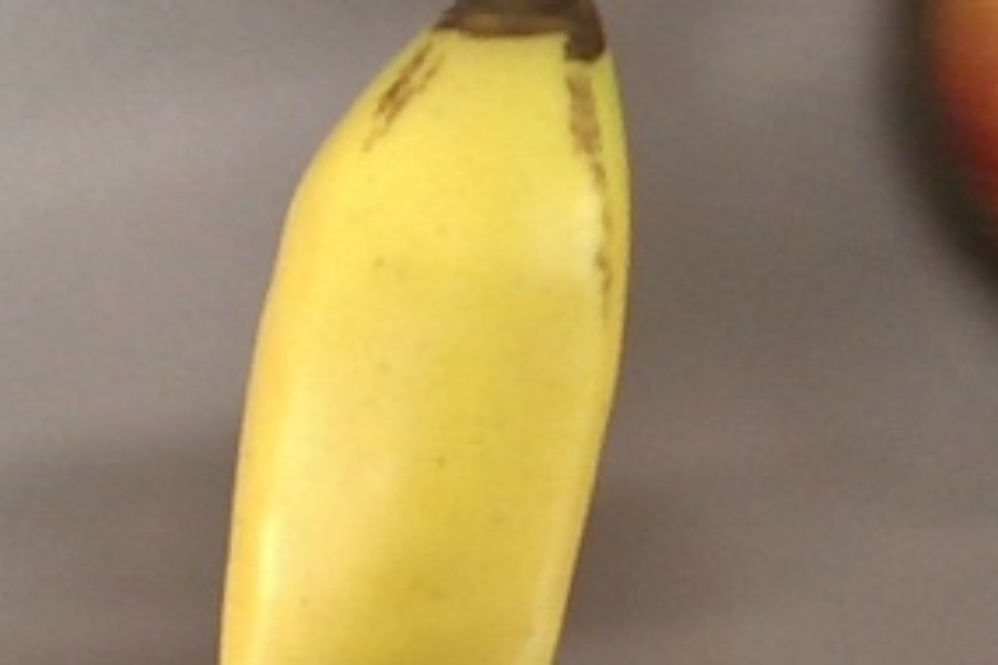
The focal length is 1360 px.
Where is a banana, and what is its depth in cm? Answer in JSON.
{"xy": [442, 323], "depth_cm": 12.1}
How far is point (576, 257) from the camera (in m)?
0.123
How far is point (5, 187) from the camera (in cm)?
21.1
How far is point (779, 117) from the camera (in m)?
0.205
